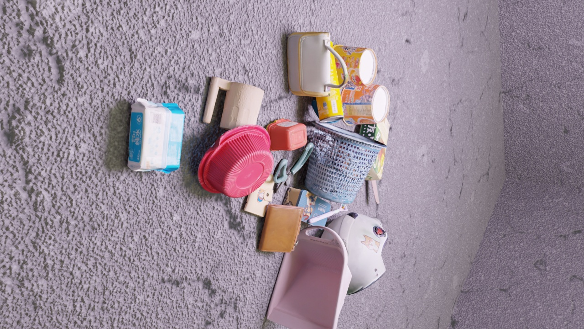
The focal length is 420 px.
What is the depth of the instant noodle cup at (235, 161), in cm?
93.4
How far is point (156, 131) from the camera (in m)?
0.77
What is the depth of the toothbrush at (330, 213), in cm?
125.9
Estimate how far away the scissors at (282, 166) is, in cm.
110.6
